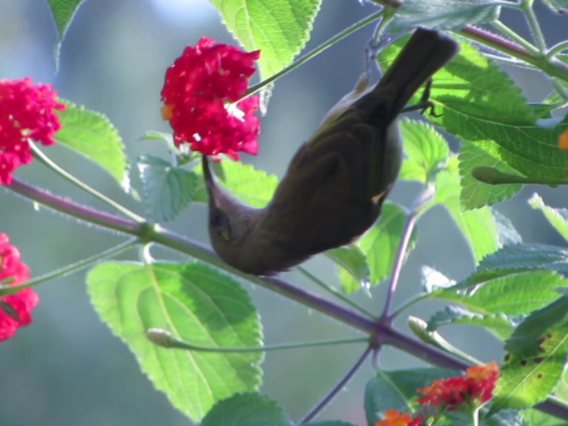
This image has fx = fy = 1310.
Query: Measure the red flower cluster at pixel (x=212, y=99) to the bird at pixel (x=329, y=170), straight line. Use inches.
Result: 2.5 in
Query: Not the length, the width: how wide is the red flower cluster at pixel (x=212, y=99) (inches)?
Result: 1.2 in
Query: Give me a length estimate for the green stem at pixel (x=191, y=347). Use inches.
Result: 2.3 in
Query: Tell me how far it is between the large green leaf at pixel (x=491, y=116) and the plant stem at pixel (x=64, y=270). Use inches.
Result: 4.9 in
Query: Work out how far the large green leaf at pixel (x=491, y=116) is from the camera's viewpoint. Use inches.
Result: 12.3 in
